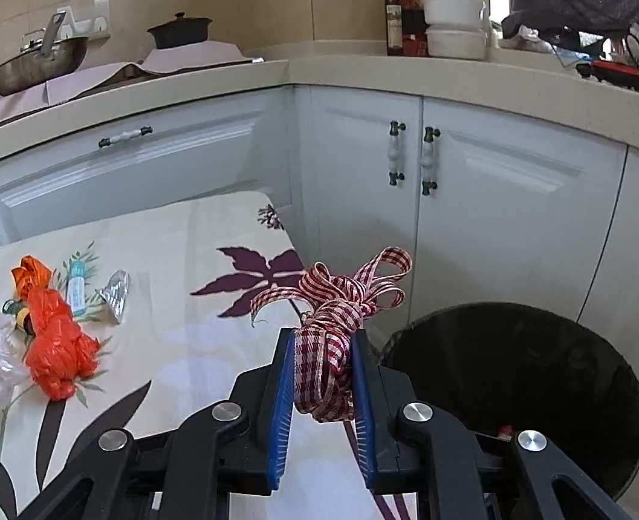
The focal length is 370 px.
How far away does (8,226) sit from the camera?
582 millimetres

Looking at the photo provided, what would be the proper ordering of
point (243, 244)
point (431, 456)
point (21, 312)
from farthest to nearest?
point (243, 244) → point (21, 312) → point (431, 456)

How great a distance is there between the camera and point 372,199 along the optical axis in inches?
29.83

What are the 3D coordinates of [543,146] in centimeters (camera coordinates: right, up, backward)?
(29.4, 14.8, -41.2)

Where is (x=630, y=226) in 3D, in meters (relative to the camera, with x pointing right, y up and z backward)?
(0.384, 0.038, -0.341)

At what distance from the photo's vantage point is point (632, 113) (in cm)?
27.1

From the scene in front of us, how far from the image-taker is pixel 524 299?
52.4cm

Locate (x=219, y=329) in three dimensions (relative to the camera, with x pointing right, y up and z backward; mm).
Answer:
(-77, -53, -276)

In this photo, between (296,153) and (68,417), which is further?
(296,153)

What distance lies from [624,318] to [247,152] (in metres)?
0.825

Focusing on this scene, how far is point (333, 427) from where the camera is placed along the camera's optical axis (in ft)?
0.651

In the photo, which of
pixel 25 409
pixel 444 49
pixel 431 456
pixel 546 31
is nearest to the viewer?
pixel 431 456

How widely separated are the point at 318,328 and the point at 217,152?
2.530ft

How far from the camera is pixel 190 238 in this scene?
0.411 metres

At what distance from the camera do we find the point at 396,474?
6.4 centimetres

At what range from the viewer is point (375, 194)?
2.441 ft

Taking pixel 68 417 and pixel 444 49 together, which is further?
pixel 444 49

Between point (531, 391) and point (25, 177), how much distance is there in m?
0.929

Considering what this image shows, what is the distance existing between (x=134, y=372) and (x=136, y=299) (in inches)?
3.76

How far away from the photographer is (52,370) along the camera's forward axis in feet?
0.638

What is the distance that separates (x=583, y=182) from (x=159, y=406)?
1.665ft

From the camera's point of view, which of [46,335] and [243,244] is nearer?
[46,335]

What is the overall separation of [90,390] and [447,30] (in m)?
1.071
